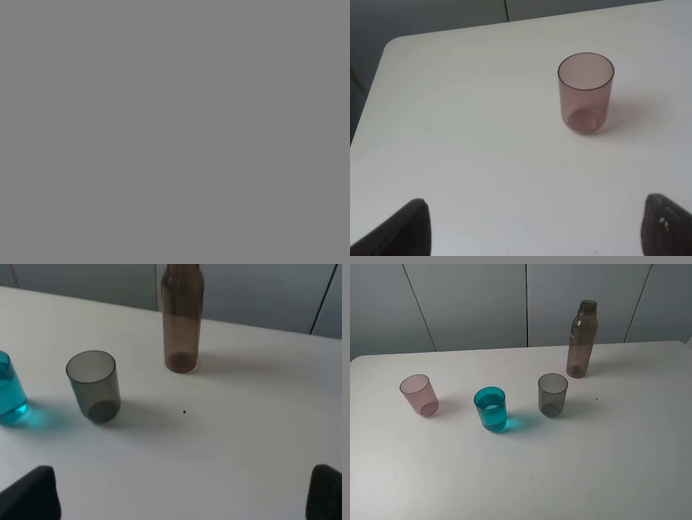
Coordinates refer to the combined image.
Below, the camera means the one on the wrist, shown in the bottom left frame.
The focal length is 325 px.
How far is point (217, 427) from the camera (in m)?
0.448
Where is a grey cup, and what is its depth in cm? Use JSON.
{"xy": [95, 385], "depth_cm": 39.6}
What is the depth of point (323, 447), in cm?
42.9
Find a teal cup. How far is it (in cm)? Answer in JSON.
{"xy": [9, 393], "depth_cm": 42.3}
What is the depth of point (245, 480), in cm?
39.0
